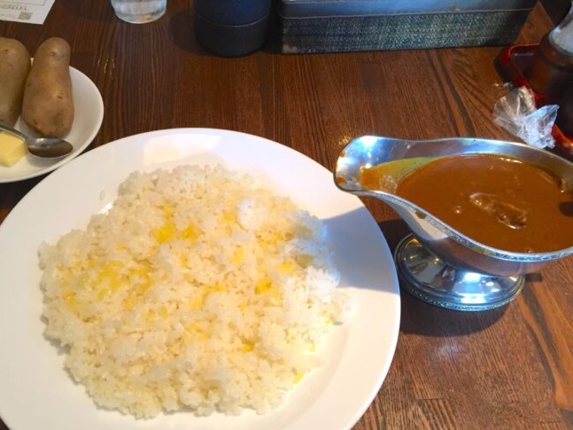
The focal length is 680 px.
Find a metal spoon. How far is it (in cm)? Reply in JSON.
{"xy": [31, 142], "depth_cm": 55.0}
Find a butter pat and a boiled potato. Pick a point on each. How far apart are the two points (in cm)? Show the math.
Butter pat: pixel (6, 149), depth ≈ 54.2 cm
Boiled potato: pixel (50, 90), depth ≈ 55.4 cm
Gap across the image ≈ 5.8 cm
Depth gap = 55.4 − 54.2 = 1.2 cm
Distance = √(gap across the image² + depth gap²) = √(5.8² + 1.2²) = 5.9 cm
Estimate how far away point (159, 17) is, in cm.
68.7
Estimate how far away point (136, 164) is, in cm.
52.6
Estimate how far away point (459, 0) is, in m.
0.62
